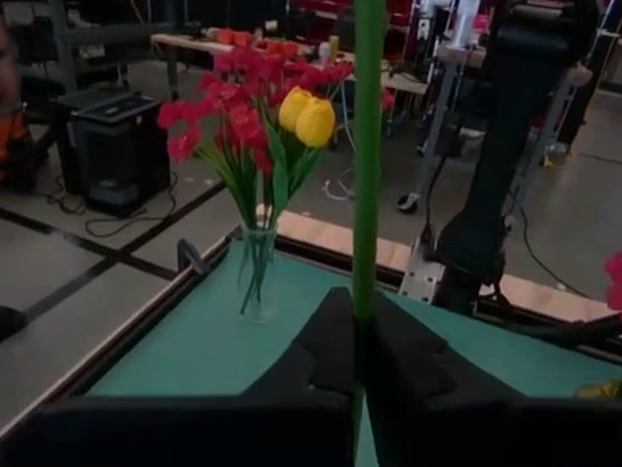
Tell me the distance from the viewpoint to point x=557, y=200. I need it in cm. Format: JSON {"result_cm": 309.4}
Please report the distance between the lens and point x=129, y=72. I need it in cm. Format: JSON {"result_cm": 430.7}
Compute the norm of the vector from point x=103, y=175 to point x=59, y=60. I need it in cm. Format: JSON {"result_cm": 143.8}
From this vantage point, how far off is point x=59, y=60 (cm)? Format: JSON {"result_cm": 318.1}
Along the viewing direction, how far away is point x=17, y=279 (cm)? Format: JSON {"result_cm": 189.4}
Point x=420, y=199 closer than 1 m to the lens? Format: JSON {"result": false}
